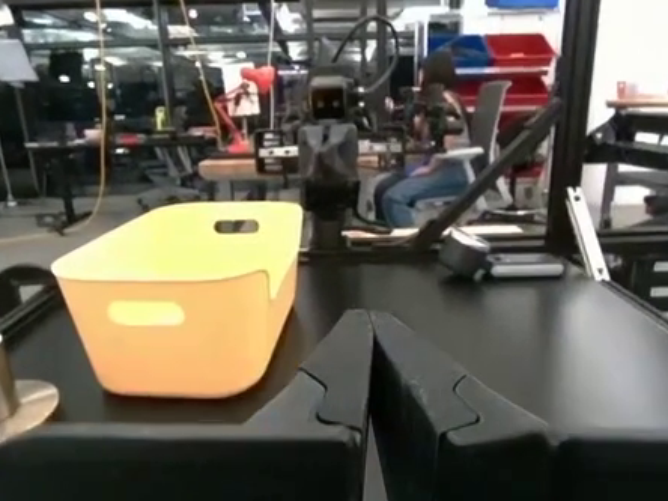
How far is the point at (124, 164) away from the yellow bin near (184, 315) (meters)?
4.01 meters.
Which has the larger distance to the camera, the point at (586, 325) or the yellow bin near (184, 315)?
The point at (586, 325).
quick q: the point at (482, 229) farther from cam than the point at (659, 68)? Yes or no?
No.
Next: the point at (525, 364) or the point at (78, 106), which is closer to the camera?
The point at (525, 364).
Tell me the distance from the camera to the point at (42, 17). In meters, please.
3.81 meters.
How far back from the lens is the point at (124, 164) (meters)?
4.00 meters.
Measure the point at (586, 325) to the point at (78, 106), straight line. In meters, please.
4.42 meters.
